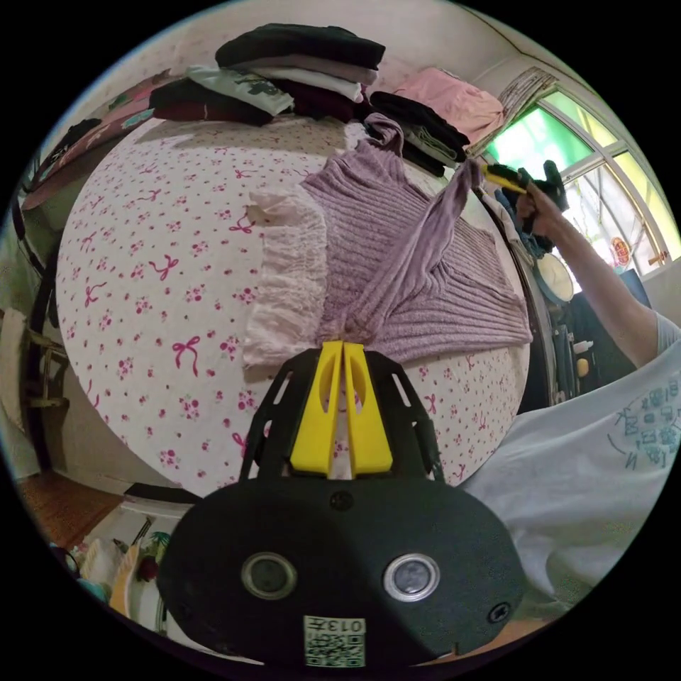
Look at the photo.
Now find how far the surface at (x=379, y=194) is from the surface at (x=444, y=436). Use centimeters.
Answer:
Estimated: 35.3cm.
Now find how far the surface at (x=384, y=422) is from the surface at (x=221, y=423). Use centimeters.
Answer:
Estimated: 12.0cm.
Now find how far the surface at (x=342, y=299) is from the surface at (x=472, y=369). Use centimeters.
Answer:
Estimated: 22.4cm.
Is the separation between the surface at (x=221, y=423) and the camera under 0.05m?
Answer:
No
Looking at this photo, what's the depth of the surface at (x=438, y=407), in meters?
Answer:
Estimated at 0.215m.
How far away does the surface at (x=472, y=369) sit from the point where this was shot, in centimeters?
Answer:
It's roughly 26.1cm from the lens.
